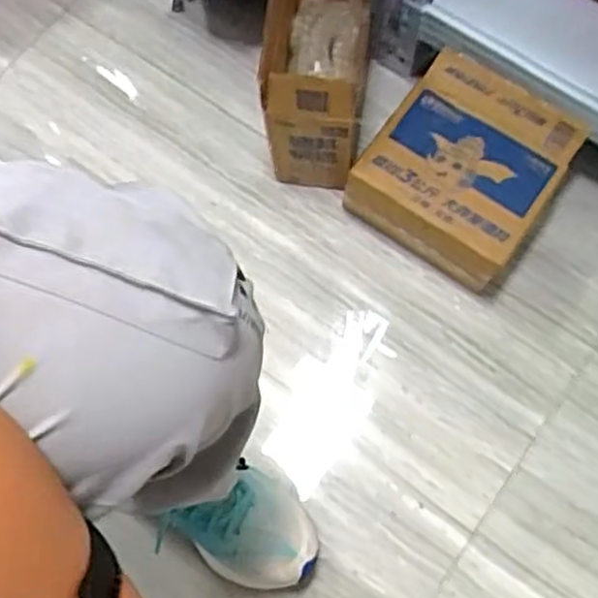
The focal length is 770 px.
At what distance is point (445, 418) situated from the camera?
2.833 feet

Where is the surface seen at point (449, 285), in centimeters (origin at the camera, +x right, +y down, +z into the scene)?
(17.8, -1.6, 91.7)

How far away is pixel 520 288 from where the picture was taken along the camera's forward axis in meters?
0.909

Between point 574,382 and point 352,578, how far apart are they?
1.099ft

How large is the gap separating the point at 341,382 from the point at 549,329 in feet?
0.824

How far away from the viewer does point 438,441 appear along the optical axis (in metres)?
0.857

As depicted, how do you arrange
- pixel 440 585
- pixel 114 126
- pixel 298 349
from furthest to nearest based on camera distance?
pixel 114 126 > pixel 298 349 > pixel 440 585

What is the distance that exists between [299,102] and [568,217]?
36.4 cm

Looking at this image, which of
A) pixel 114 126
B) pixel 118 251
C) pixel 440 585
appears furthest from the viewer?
pixel 114 126

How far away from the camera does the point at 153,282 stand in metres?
0.325

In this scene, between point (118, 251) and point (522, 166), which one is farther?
point (522, 166)

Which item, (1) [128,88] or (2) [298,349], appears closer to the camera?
(2) [298,349]

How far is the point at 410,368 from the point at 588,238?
0.876ft

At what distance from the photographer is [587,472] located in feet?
2.772

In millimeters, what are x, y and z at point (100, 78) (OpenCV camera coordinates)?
(-264, -292, 1054)

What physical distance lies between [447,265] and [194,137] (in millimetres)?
352

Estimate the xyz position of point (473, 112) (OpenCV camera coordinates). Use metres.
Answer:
(0.195, -0.207, 0.875)

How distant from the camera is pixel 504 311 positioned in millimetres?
903

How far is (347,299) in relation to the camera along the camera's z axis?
92.2 centimetres

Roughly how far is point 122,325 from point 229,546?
48.3 cm

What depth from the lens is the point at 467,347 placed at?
2.909 feet

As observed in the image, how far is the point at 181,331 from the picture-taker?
0.329 meters
